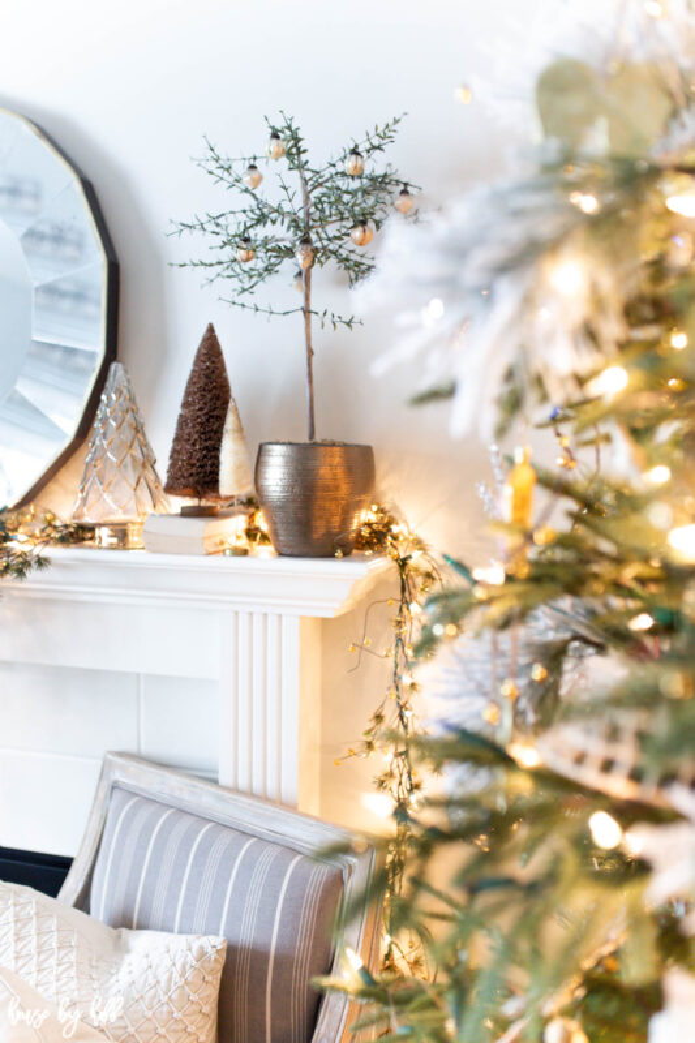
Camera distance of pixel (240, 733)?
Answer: approximately 223.6 centimetres
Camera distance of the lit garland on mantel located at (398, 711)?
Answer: approximately 227.2 centimetres
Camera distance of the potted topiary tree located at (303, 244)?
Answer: approximately 213.2 centimetres
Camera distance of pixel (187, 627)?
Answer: approximately 227.2 centimetres
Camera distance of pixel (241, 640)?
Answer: approximately 220.9 centimetres
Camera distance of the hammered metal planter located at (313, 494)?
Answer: approximately 209.1 centimetres
